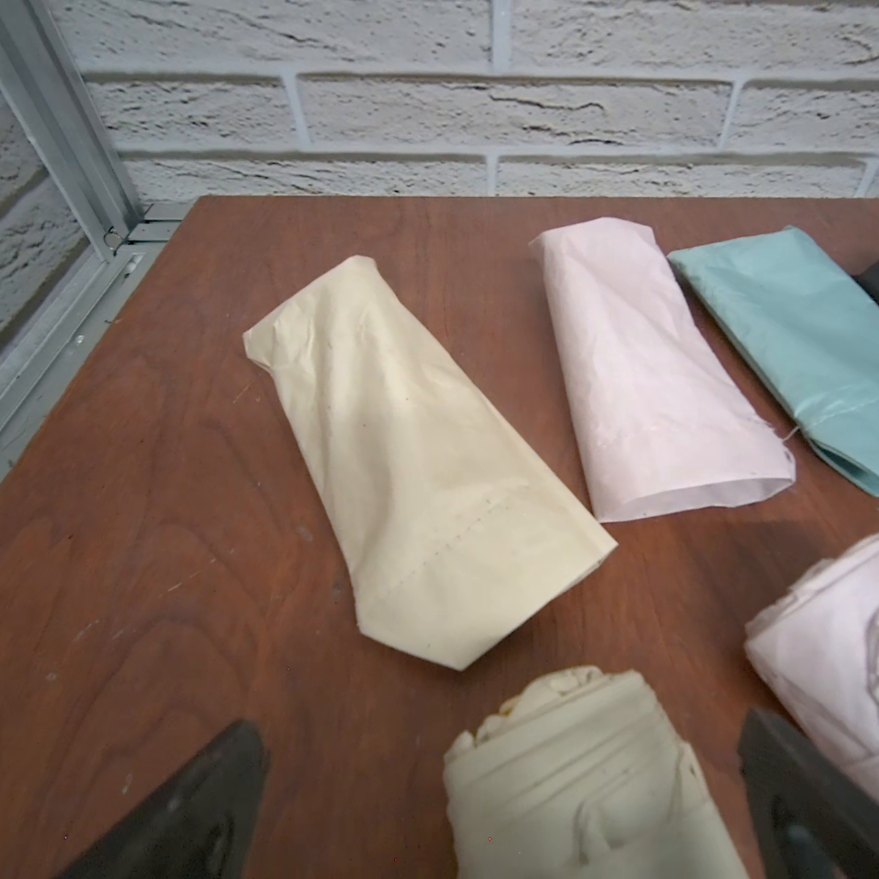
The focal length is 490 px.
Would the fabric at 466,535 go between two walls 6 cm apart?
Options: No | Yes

No

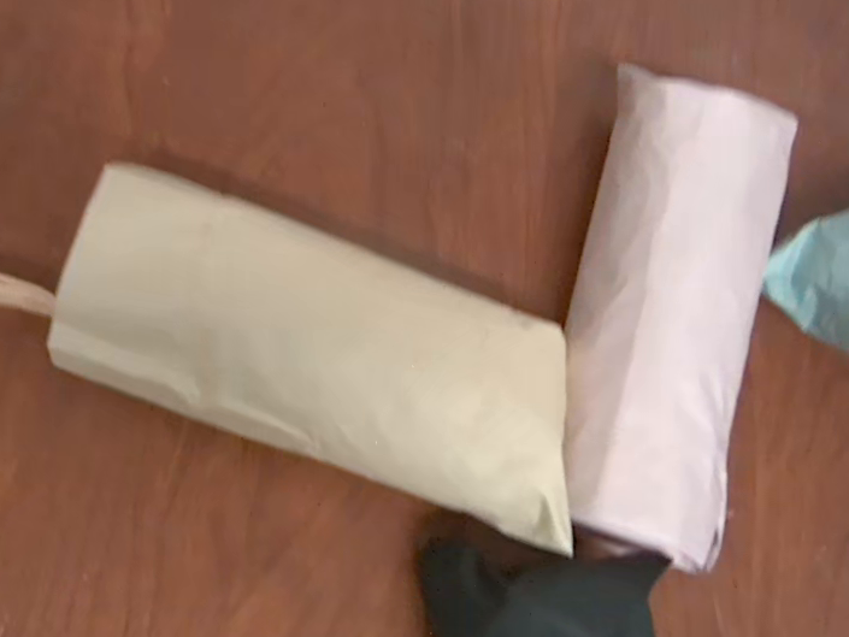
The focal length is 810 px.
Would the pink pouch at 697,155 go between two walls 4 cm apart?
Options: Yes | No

No

